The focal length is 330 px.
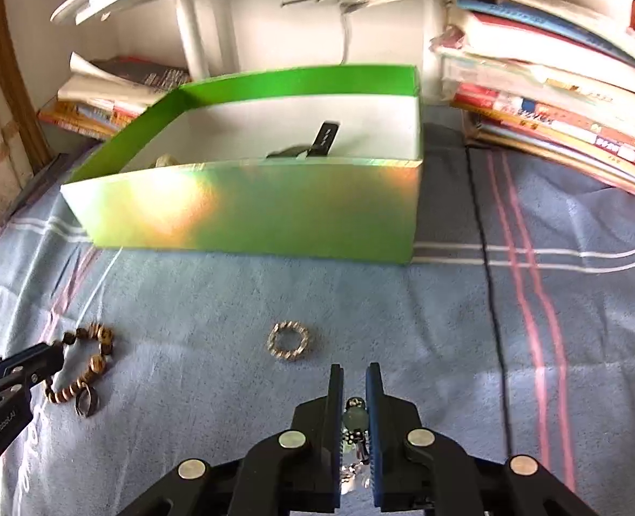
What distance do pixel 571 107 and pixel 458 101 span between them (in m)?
0.117

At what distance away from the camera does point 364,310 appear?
0.182 meters

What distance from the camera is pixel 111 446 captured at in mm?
139

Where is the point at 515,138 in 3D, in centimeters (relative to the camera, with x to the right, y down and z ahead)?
(17.5, -11.4, 25.1)

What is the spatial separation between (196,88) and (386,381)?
1.194ft

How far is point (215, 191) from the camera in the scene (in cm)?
18.4

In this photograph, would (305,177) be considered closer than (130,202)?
Yes

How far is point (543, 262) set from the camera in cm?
18.5

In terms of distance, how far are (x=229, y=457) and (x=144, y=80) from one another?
518 mm

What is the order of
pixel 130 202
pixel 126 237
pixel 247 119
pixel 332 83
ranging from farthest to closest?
pixel 247 119 → pixel 332 83 → pixel 126 237 → pixel 130 202

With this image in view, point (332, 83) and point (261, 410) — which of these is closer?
point (261, 410)

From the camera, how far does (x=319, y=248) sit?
203 mm

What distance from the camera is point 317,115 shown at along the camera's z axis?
335 mm

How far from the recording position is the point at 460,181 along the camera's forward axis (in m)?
0.253

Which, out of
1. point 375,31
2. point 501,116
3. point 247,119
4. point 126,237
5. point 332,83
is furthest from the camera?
point 375,31

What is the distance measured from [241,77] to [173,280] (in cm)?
23.3

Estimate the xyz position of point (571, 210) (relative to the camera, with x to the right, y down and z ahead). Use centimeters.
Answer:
(19.4, -4.3, 20.2)

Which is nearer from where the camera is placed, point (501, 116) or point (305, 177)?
point (305, 177)

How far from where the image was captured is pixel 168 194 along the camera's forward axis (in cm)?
19.3

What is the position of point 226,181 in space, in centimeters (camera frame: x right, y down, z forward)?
(-5.1, -4.3, 17.7)

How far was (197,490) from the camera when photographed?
5.6 cm

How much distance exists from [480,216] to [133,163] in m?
0.321

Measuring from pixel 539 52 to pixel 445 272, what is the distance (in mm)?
192
